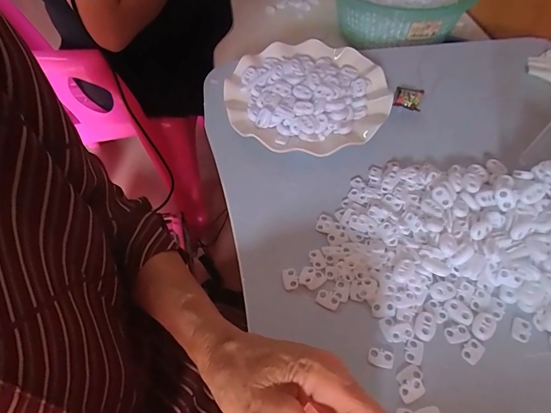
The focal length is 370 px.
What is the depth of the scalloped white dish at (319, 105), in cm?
41.3
